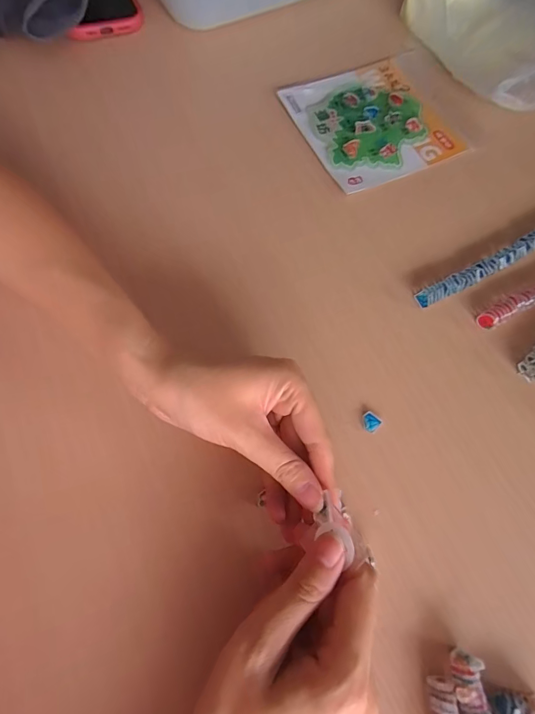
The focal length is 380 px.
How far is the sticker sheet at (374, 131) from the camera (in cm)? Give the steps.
Endpoints: (297, 129), (433, 79)
Actual size ≈ 13.7 cm
Size in pixels = √((433 − 297)² + (129 − 79)²) = 145 px
Depth = focal length × actual size / size in pixels = 380 × 13.7 / 145 = 35.9 cm
